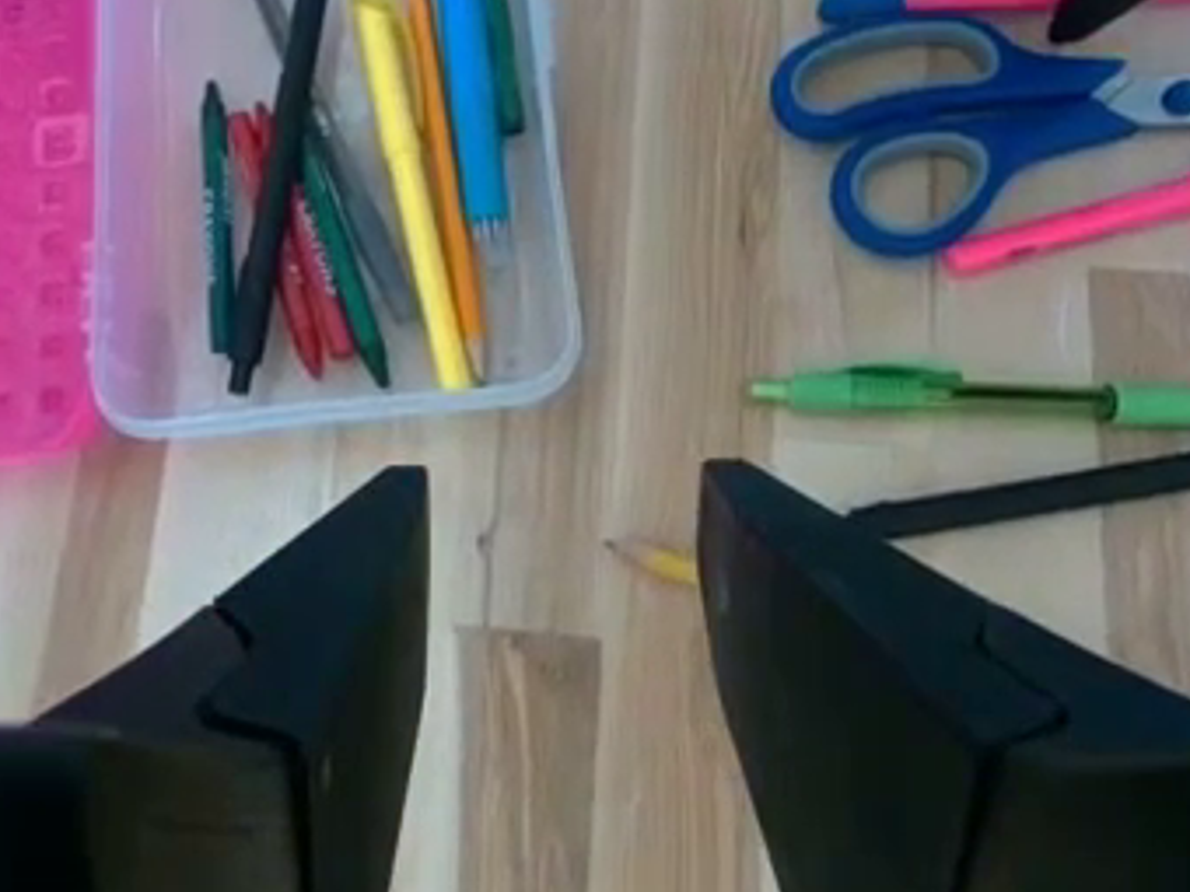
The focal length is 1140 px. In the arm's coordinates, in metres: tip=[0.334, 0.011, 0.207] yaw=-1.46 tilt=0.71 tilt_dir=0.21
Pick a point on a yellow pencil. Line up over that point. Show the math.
Yellow pencil: pixel (369, 1)
Going straight down, the gripper lands at: (579, 668)
Gap right in the picture ~ -0.057 m
Gap up in the picture ~ 0.199 m
Picture right, in the arm's axes = (cos(yaw), sin(yaw)) = (cos(-1.46), sin(-1.46)) = (0.111, -0.994)
Picture up, in the arm's axes = (-sin(yaw), cos(yaw)) = (0.994, 0.111)
Move = gap right * picture right + gap up * picture up = -0.057 * (0.111, -0.994) + 0.199 * (0.994, 0.111) = (0.191, 0.079) m
Target = tip + move = (0.334, 0.011) + (0.191, 0.079) = (0.525, 0.090) m
Distance to move = sqrt(0.191**2 + 0.079**2) = 0.207 m
Lined up already (within 0.02 m)? 0.207 >= 0.02, so no
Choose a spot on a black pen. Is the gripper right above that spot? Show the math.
Black pen: pixel (299, 61)
Going straight down, the gripper lands at: (579, 668)
Gap right in the picture ~ -0.080 m
Gap up in the picture ~ 0.180 m
Picture right, in the arm's axes = (cos(yaw), sin(yaw)) = (cos(-1.46), sin(-1.46)) = (0.111, -0.994)
Picture up, in the arm's axes = (-sin(yaw), cos(yaw)) = (0.994, 0.111)
Move = gap right * picture right + gap up * picture up = -0.080 * (0.111, -0.994) + 0.180 * (0.994, 0.111) = (0.170, 0.100) m
Target = tip + move = (0.334, 0.011) + (0.170, 0.100) = (0.504, 0.111) m
Distance to move = sqrt(0.170**2 + 0.100**2) = 0.197 m
Lined up (within 0.02 m)? 0.197 >= 0.02, so no
